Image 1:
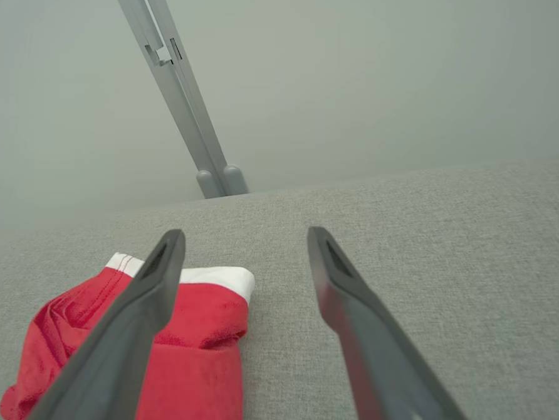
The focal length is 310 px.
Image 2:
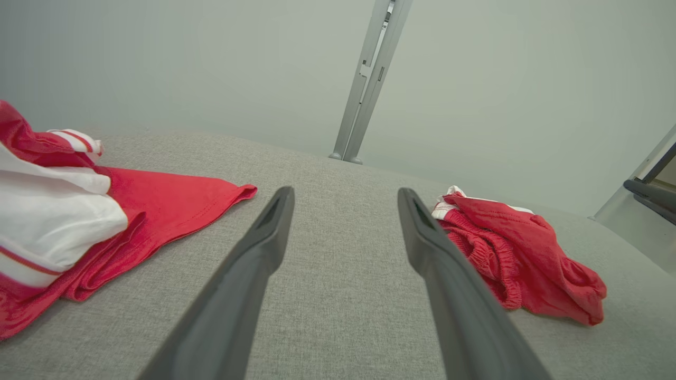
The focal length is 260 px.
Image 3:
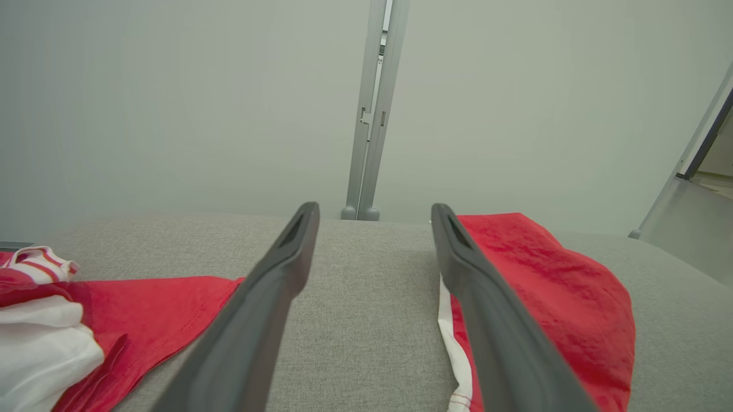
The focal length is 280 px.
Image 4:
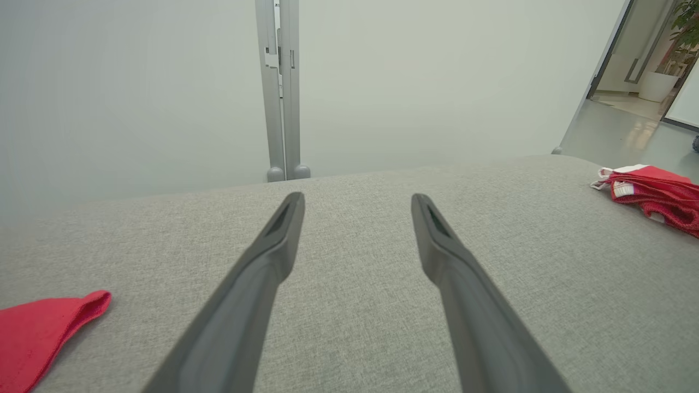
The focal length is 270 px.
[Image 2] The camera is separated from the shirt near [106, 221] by eighteen centimetres.
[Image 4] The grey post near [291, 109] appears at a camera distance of sixty centimetres.
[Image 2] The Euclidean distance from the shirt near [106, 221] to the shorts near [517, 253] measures thirty-five centimetres.
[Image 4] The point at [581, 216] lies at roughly thirty-three centimetres from the camera.
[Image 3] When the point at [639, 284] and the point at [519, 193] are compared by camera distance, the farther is the point at [519, 193].
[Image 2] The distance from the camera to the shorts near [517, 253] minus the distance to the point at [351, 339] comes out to six centimetres.
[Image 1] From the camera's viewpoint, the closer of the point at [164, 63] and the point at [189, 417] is the point at [189, 417].
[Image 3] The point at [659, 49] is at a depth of sixty-eight centimetres.
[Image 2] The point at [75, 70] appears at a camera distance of sixty-one centimetres.
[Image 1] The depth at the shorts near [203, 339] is eighteen centimetres.
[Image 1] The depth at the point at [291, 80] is fifty-four centimetres.
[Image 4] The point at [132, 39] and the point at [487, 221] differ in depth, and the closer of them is the point at [487, 221].
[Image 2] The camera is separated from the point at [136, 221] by twenty-one centimetres.
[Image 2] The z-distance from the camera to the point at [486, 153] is seventy-eight centimetres.
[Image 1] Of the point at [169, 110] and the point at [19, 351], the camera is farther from the point at [169, 110].
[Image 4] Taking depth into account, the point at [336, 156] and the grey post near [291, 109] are seventeen centimetres apart.
